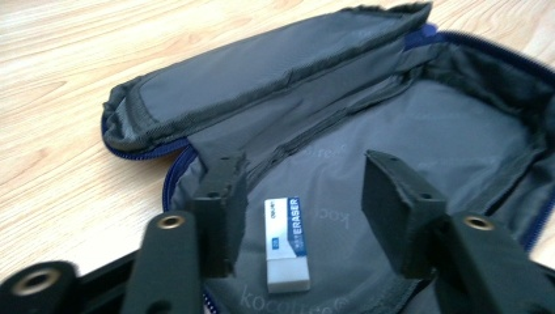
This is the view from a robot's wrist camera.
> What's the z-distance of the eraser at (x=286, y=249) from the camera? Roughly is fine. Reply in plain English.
123 mm or so.
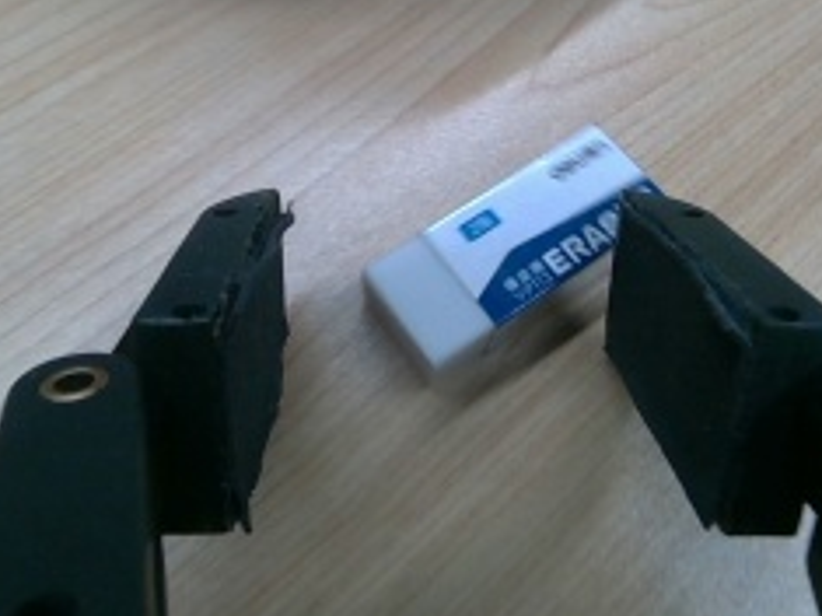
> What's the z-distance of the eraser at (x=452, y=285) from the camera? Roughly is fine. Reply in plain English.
102 mm or so.
